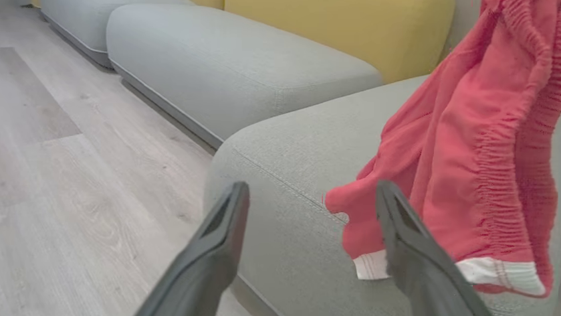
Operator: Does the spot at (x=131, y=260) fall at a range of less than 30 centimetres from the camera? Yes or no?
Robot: No
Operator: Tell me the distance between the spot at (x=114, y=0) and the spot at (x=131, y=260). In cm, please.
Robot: 128.7 centimetres
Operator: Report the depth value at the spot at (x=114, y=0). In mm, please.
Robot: 1527 millimetres
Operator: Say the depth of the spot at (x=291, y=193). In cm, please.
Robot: 48.1 centimetres
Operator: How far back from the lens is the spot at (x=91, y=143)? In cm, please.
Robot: 112.4 centimetres
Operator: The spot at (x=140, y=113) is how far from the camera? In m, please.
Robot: 1.335 metres
